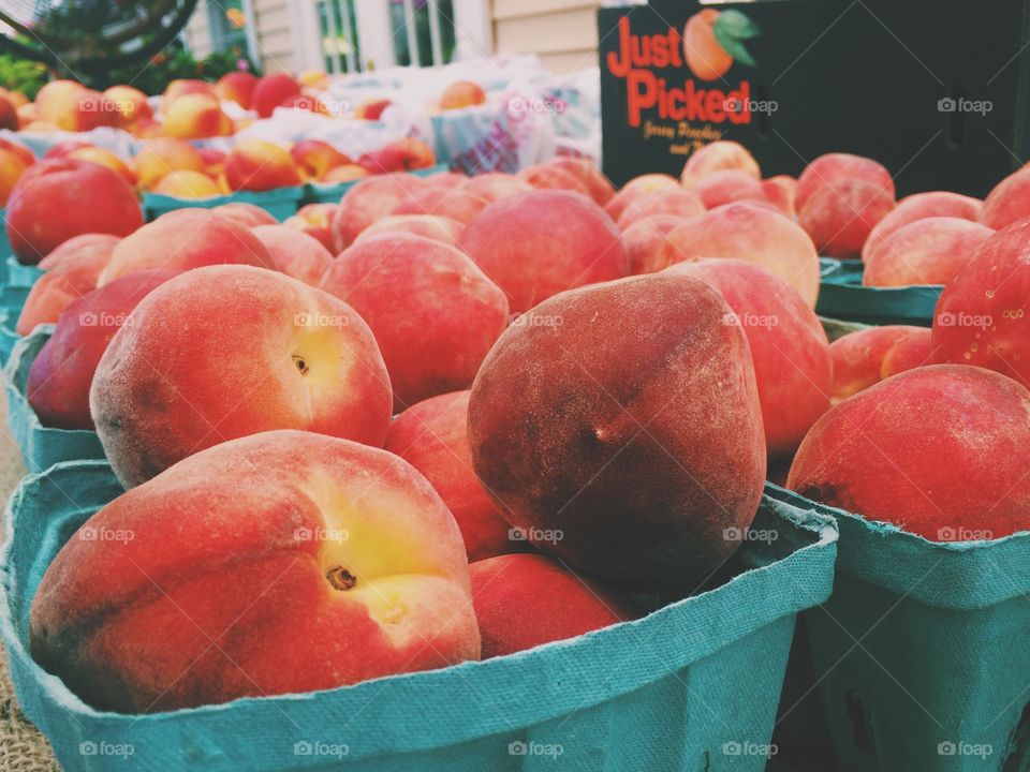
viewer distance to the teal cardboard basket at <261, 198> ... 1080 millimetres.
